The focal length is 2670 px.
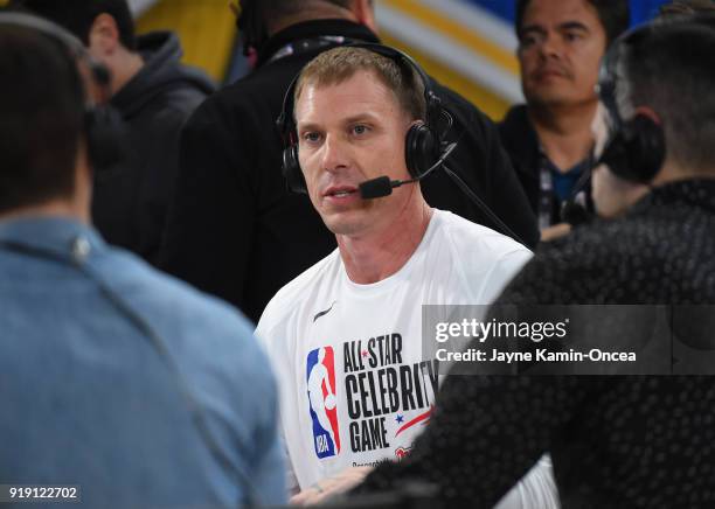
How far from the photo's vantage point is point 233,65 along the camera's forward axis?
411 inches

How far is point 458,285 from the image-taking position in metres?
5.03

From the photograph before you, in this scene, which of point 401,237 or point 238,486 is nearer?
point 238,486

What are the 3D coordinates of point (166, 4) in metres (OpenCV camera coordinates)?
(-0.74, -0.97, 10.37)

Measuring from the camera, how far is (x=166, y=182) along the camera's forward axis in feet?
24.9

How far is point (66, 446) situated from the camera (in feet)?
9.46

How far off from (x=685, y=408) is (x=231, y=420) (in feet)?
2.55

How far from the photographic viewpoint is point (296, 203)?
6.25m

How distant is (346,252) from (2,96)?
2503mm

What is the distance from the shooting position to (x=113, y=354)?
115 inches

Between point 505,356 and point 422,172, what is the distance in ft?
6.35

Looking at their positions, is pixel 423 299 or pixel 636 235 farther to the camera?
pixel 423 299

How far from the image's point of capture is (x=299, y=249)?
6.20m

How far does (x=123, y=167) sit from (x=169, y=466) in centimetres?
470

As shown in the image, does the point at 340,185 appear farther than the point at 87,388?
Yes

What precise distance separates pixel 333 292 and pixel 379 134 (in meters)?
0.38

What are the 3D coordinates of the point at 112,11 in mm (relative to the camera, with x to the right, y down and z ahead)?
(-756, -752, 8258)

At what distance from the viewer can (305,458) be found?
5.12 m

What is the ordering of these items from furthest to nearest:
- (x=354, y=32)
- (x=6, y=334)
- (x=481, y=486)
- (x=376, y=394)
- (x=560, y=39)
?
(x=560, y=39) > (x=354, y=32) > (x=376, y=394) > (x=481, y=486) > (x=6, y=334)

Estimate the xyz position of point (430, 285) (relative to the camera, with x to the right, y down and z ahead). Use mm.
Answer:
(139, 59, 5102)

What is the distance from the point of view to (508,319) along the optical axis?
3545 mm

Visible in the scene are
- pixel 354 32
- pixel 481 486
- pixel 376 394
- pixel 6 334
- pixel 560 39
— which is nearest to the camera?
pixel 6 334

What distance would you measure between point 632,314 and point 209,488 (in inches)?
31.4
